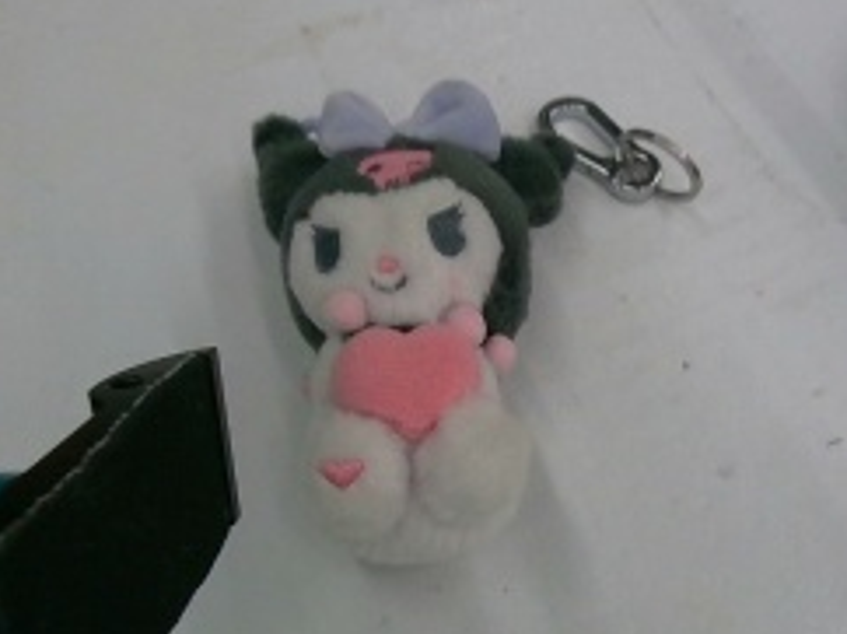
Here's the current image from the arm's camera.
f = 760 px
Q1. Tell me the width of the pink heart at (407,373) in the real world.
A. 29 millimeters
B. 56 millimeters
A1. A.

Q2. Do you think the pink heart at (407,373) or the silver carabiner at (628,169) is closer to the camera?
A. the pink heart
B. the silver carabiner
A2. A.

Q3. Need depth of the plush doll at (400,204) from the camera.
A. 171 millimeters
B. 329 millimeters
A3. A.

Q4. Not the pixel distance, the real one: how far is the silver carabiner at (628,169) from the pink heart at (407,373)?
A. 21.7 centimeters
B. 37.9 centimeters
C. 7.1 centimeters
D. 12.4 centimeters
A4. D.

